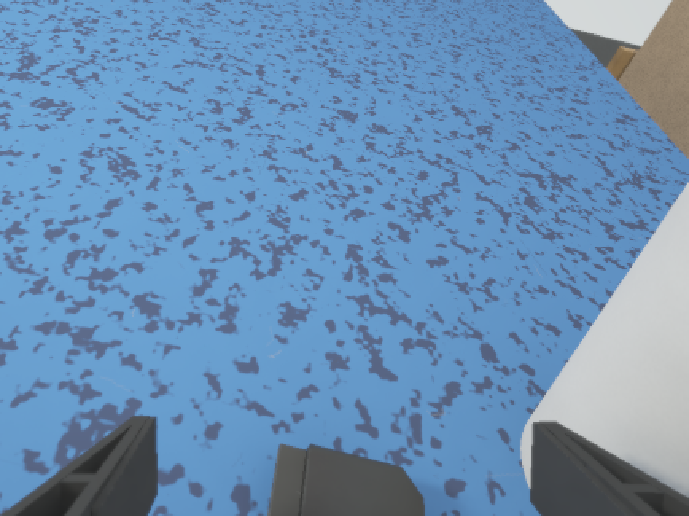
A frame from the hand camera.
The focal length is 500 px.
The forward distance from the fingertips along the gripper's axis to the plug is 0.7 inches.
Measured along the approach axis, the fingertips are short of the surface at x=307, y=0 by 15.1 inches.
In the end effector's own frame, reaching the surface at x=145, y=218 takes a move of 2.8 inches left, 1.8 inches up and 3.8 inches forward.
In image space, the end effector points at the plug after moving down.
